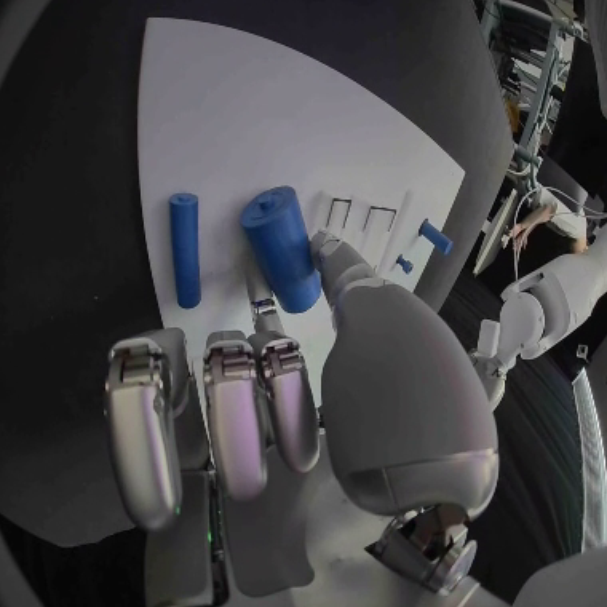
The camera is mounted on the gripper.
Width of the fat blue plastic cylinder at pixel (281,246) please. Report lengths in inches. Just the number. 1.3
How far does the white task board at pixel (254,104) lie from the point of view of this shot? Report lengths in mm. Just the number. 88
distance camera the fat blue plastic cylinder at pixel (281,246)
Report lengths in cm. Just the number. 11.5
